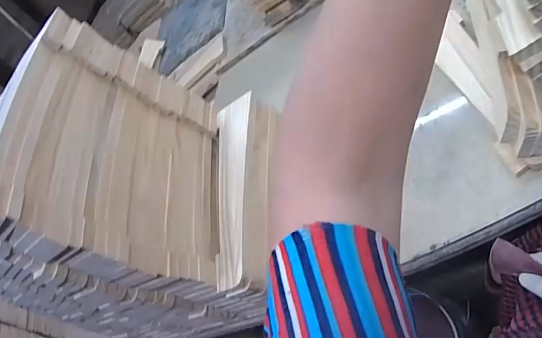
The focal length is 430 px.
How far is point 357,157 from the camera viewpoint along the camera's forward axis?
0.681ft

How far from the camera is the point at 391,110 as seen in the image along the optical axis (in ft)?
0.669

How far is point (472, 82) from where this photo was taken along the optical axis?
1.647ft

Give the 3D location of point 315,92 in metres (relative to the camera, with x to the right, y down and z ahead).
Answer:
(0.022, -0.037, 0.205)

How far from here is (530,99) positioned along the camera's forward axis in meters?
0.388

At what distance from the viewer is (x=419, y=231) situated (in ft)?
1.737

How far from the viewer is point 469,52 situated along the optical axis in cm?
52.4

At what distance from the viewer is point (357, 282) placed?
18.4 cm

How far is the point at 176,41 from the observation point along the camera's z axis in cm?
136.3

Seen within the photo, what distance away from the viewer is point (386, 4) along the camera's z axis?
187 millimetres
